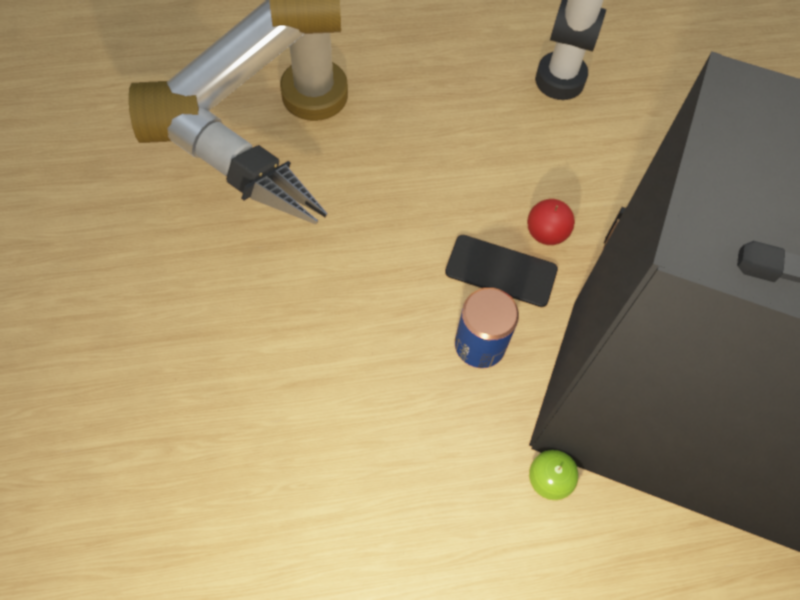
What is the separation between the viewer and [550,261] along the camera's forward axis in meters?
1.143

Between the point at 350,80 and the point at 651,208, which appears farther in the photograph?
the point at 350,80

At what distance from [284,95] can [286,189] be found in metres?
0.248

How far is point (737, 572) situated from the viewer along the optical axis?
0.952 meters

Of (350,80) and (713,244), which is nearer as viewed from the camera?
(713,244)

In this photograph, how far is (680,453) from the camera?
0.840 metres

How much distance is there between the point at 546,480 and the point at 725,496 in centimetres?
20.8

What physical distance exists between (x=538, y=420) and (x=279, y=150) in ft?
1.929

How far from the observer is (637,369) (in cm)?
71.1

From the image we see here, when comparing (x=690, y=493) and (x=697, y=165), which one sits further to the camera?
(x=690, y=493)

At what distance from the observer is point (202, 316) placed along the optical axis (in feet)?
3.550

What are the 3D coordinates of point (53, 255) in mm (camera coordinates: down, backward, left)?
(-65, -1117, 510)

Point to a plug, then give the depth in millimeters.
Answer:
(768,262), 553 millimeters

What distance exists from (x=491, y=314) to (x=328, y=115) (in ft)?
1.553

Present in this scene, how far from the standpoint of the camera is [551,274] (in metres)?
1.123

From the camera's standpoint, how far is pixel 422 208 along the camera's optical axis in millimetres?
1177

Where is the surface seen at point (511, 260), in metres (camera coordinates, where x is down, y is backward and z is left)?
(-0.059, -1.131, -0.166)

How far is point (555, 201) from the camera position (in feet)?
3.666
